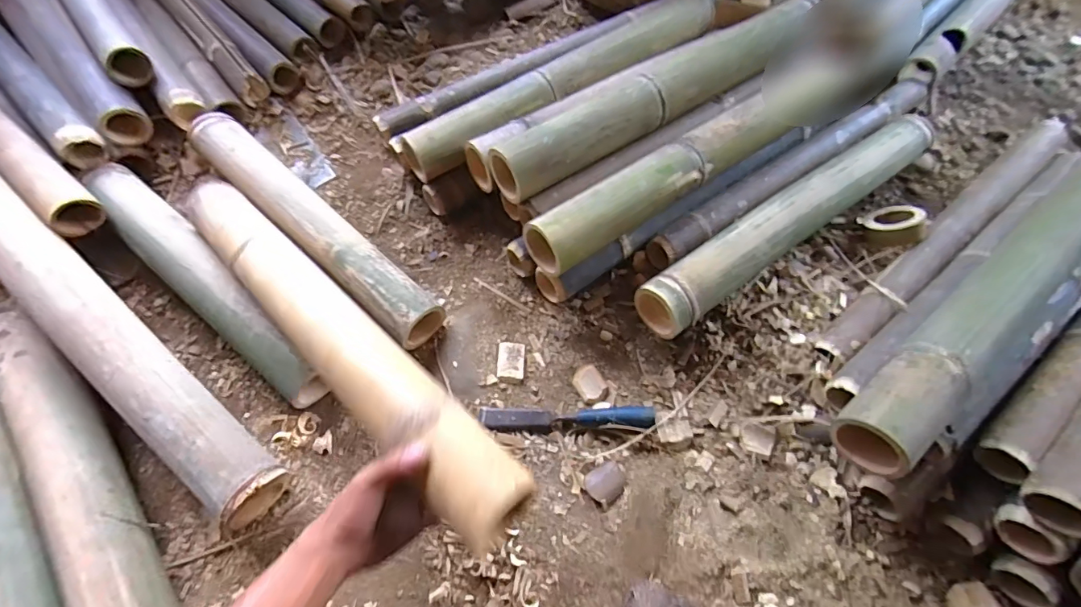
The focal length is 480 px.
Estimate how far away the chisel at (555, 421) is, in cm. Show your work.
Edge pixels: (478, 420), (656, 419)
Physical span ≈ 22.8 cm
Span in pixels = √((656 − 478)² + (420 − 419)²) = 178 px
Distance = focal length × physical span / span in pixels = 480 × 22.8 / 178 = 61.5 cm
